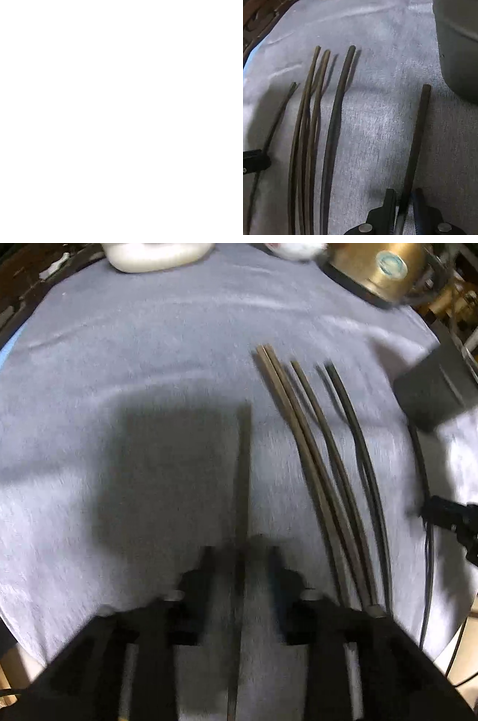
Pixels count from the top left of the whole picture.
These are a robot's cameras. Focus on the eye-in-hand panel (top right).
How much distance separates the camera from the surface at (397, 52)?
The surface at (397, 52) sits about 17.6 cm away.

What distance separates the surface at (297, 141) from the camera?
18.4 cm from the camera.

Find the distance between the surface at (389, 116) and the surface at (435, 79).
Looks like 5.3 cm.

What's the camera depth reading for the surface at (386, 80)?
The depth is 16.5 cm.

Which is nearer in depth, the surface at (261, 115) or the surface at (389, 116)?
It looks like the surface at (389, 116) is nearer.

Distance, the surface at (397, 52) to the surface at (261, 115)?
Somewhere around 21.4 cm.

